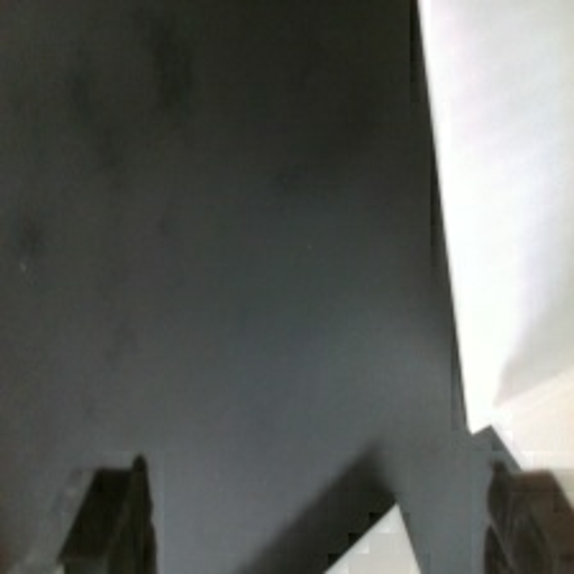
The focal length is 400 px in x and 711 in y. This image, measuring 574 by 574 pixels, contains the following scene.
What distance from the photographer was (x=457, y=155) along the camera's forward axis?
0.484 feet

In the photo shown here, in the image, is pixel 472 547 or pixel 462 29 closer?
pixel 462 29

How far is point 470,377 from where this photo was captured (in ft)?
0.520

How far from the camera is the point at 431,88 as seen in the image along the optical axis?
14.4 cm

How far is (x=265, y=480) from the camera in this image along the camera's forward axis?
0.161 m

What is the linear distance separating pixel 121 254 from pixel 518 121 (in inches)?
5.74

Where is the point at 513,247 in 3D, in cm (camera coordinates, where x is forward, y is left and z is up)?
(15.3, -8.4, 0.7)

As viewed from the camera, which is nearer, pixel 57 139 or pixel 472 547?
pixel 57 139

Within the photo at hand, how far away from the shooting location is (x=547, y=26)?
0.470 feet

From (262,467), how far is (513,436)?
10.1 cm

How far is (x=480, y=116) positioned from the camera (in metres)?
0.146

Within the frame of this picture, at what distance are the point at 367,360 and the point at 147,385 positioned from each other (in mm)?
84

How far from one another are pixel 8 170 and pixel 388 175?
13.3 centimetres

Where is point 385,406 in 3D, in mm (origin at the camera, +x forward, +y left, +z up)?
(160, -37, -28)

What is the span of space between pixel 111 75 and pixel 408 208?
0.355 ft

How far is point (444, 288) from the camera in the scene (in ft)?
0.510

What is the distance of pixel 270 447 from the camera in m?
0.159

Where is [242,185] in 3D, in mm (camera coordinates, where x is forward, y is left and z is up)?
(146, 18, 20)

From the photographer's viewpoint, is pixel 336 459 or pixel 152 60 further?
pixel 336 459

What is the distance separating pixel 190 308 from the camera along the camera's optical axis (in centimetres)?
15.0

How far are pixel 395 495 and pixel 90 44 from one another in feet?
0.484
